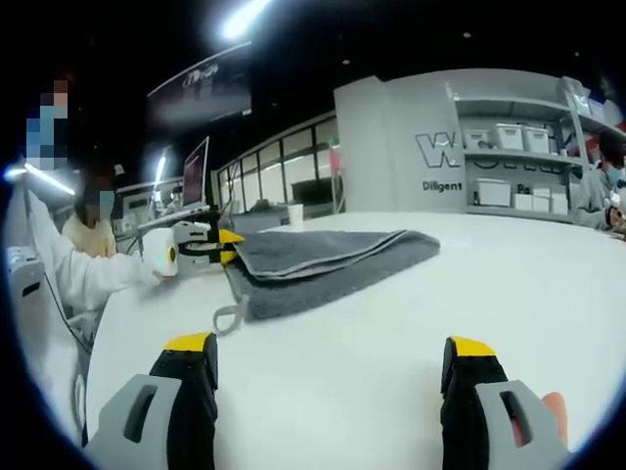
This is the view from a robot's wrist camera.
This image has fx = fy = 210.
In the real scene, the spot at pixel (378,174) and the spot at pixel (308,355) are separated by 281.2 centimetres, point to point.
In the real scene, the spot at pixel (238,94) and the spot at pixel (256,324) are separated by 73.1 centimetres, point to point.
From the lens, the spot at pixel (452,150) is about 201.1 centimetres away.
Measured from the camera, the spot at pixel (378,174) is 264.8 centimetres away.
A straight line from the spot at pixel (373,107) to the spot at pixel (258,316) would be 305.3 centimetres long.
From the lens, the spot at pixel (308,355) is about 14.3 centimetres away.
